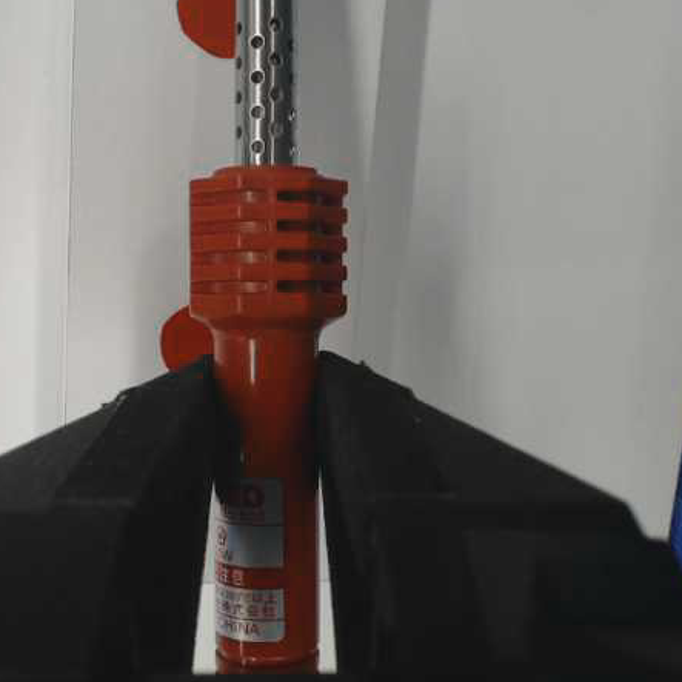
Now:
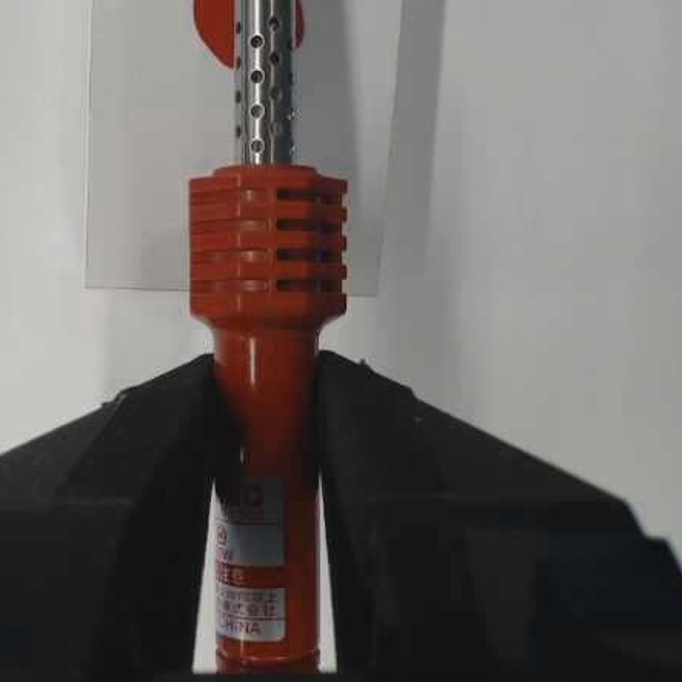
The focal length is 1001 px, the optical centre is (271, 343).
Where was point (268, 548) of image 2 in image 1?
moved
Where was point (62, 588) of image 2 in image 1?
on the gripper
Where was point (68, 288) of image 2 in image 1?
hidden
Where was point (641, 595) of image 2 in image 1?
on the gripper
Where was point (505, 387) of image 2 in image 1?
hidden
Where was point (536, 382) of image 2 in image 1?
hidden
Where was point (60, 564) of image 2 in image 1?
on the gripper
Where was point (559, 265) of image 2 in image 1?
hidden
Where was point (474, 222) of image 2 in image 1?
hidden
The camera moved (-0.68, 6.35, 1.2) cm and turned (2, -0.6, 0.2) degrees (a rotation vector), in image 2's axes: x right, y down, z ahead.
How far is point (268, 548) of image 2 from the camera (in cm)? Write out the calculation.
Match in image 1: it moved, so can't triangulate
Estimated depth ~ 15.1 cm
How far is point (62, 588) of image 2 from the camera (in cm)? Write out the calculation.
Match in image 1: it moves with the camera, so can't triangulate
Estimated depth ~ 7.2 cm
